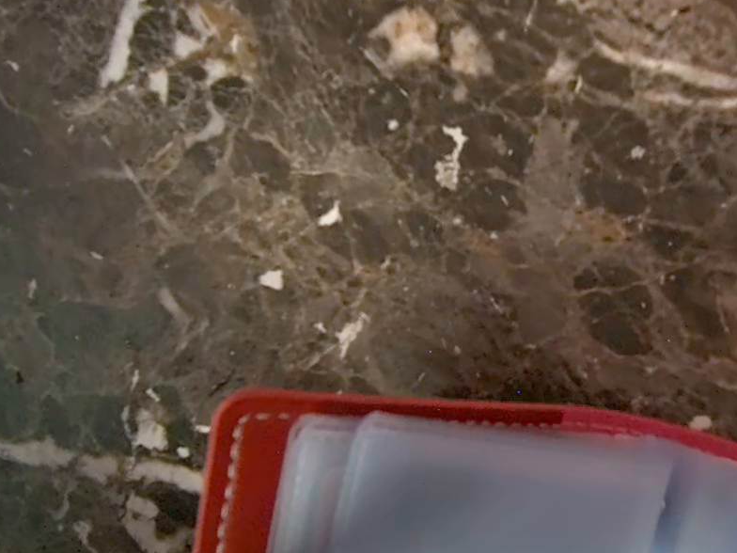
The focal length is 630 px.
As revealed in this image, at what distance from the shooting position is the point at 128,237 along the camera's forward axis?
0.587ft

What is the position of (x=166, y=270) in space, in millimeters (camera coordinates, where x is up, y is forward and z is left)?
(1, 174, 45)

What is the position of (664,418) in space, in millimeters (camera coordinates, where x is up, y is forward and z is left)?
(-27, 115, -59)

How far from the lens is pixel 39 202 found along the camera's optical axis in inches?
7.57

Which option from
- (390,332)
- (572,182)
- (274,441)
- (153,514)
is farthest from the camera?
(153,514)

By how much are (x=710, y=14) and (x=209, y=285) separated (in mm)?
126

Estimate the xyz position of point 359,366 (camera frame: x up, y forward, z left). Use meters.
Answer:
(-0.019, 0.149, 0.001)

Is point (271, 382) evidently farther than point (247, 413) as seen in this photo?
Yes

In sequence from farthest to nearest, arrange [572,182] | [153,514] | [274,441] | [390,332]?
[153,514], [390,332], [572,182], [274,441]

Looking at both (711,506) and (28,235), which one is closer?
(711,506)

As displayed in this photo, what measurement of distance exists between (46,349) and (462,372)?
0.114 meters

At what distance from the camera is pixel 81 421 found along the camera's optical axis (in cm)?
18.9

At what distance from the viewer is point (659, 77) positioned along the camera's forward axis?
4.49 inches

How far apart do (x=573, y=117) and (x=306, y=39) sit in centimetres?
6.4

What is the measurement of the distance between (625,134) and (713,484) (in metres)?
0.065

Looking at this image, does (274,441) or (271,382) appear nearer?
(274,441)

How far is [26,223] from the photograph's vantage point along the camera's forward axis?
7.66 inches

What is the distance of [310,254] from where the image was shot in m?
0.154

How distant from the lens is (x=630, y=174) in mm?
117

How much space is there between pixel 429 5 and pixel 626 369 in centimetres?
8.3

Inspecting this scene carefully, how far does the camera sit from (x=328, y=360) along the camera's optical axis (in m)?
0.153

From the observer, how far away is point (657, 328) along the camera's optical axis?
11.5cm

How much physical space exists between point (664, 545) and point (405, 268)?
7.5 centimetres
